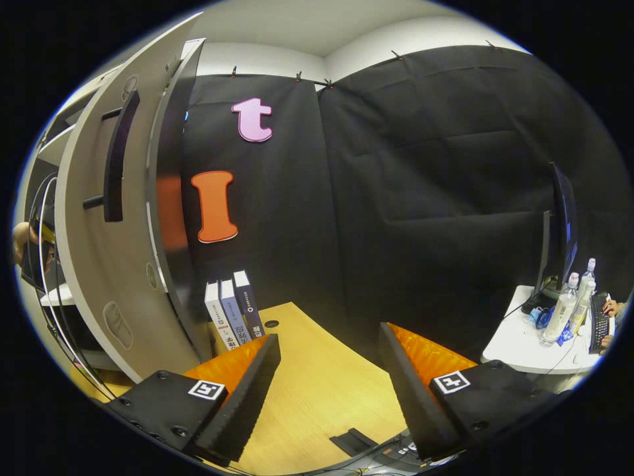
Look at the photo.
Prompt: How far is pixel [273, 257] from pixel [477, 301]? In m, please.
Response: It comes to 0.792 m.

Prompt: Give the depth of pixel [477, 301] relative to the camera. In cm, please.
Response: Its depth is about 54.0 cm.

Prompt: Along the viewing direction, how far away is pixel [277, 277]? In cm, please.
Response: I'd say 82.0 cm.

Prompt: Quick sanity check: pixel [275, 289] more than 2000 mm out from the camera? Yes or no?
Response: no

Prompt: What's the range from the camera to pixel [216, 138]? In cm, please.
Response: Looks like 68.6 cm.

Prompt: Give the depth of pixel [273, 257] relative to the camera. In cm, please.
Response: 81.1 cm, roughly.

